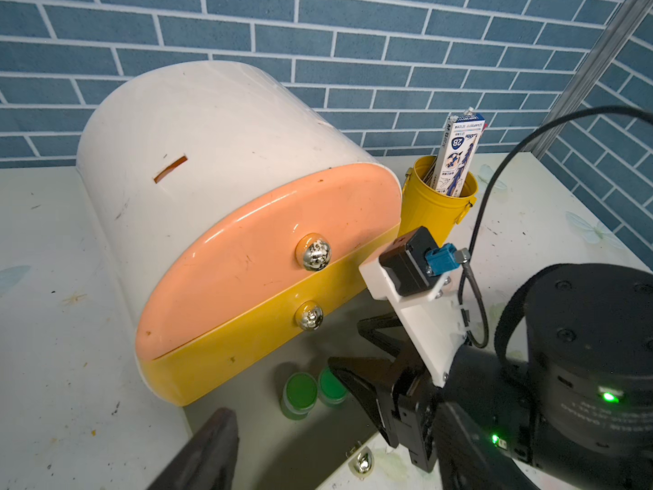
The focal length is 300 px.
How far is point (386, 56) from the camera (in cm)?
53.1
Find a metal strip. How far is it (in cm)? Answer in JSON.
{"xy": [630, 15], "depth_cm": 59.5}
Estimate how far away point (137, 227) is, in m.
0.18
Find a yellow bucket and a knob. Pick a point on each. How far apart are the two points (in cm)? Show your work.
Yellow bucket: at (436, 210), depth ~ 44.5 cm
Knob: at (311, 250), depth ~ 19.3 cm
Difference across the image ~ 16.6 cm
Depth difference = 44.5 - 19.3 = 25.2 cm
Distance = sqrt(difference across the image**2 + depth difference**2) = sqrt(16.6**2 + 25.2**2) = 30.2 cm
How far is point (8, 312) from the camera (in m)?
0.35
